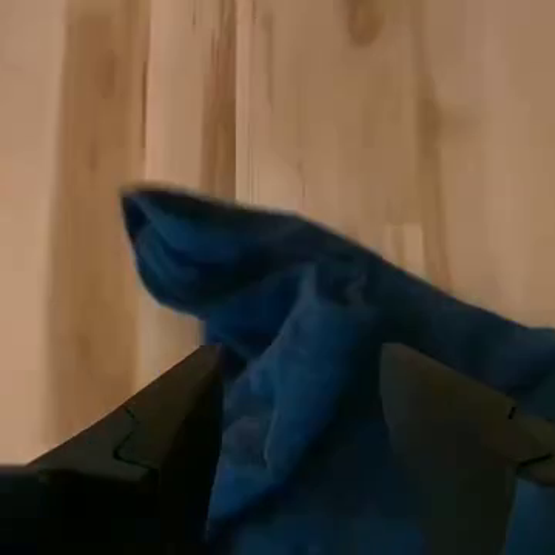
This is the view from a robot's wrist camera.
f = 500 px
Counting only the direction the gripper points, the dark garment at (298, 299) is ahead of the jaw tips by 90 mm.
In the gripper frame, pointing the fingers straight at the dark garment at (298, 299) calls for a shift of 4 mm right and 20 mm down.
